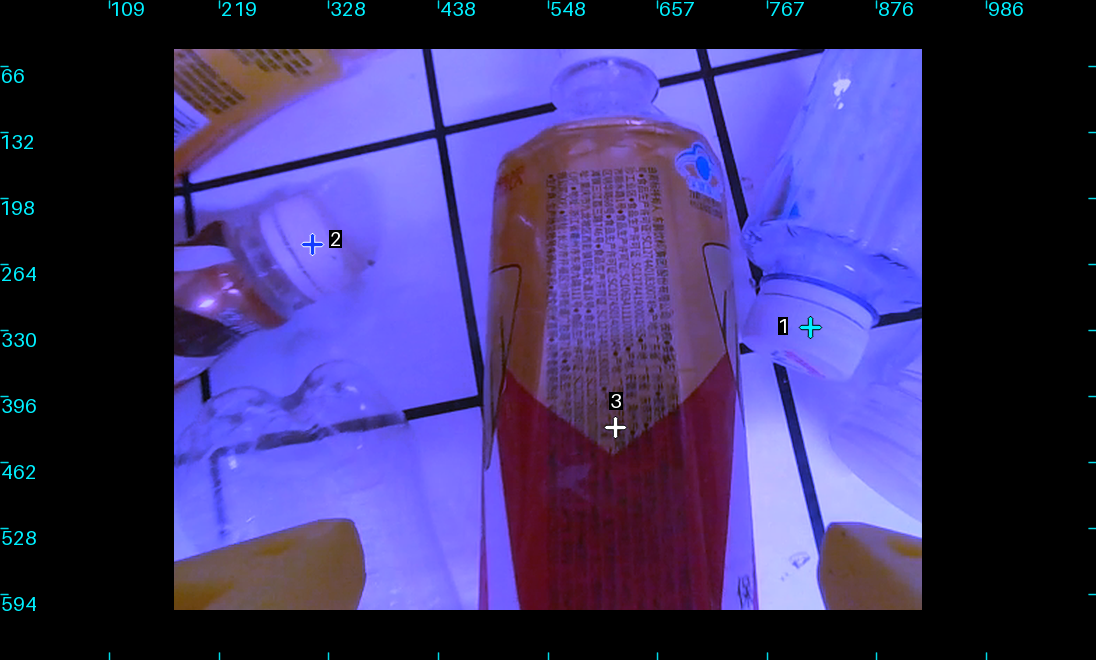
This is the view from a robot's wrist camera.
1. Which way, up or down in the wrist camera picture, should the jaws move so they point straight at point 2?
up
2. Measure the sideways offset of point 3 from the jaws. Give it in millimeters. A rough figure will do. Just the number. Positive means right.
6
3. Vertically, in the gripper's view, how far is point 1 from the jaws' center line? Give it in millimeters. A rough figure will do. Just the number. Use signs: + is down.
-13
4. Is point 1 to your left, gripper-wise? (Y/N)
N.
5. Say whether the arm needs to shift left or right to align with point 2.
left
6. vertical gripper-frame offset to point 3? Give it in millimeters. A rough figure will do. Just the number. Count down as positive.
-3
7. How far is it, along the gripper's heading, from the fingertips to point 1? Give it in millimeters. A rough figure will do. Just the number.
62
